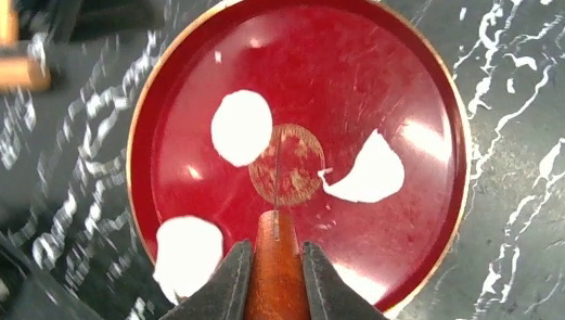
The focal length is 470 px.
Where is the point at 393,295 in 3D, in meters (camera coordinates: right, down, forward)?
(0.089, 0.109, 0.371)

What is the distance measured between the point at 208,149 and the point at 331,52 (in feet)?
0.463

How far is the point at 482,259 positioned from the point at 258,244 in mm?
275

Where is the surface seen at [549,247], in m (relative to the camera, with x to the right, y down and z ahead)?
(0.199, 0.065, 0.344)

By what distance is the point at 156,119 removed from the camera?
458mm

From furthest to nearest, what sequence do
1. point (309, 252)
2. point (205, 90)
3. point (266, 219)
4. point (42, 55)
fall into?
point (42, 55), point (205, 90), point (266, 219), point (309, 252)

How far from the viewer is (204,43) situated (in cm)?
44.7

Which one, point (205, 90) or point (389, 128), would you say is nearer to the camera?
point (389, 128)

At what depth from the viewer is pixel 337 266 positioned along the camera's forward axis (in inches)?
15.53

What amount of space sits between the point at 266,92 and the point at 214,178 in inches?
3.62

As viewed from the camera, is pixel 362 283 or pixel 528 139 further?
pixel 362 283

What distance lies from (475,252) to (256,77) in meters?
0.238

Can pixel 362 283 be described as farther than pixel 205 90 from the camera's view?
No

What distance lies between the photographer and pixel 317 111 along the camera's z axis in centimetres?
41.0

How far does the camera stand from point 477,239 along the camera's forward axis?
1.185 ft

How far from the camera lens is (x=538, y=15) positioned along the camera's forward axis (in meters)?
0.360

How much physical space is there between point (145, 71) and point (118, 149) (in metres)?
0.084

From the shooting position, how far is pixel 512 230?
353 mm

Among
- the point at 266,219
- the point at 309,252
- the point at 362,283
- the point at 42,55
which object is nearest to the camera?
the point at 309,252

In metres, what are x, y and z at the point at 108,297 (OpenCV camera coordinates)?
(-0.178, 0.141, 0.474)

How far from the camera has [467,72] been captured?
0.374 metres

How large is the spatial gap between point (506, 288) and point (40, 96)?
50.1cm

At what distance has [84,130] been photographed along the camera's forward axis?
499 mm
